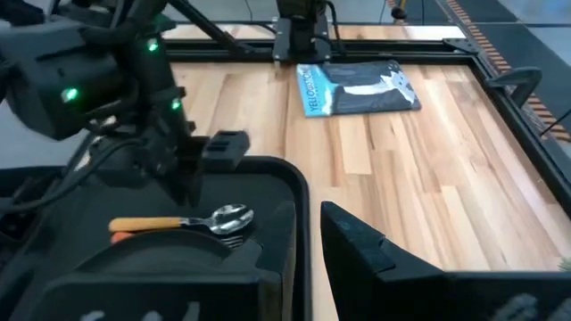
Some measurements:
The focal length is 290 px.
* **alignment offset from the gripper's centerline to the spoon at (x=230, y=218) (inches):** left by 3.2 and down by 6.0
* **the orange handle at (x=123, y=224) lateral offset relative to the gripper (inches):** left by 8.8
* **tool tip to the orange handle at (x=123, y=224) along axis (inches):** 9.2
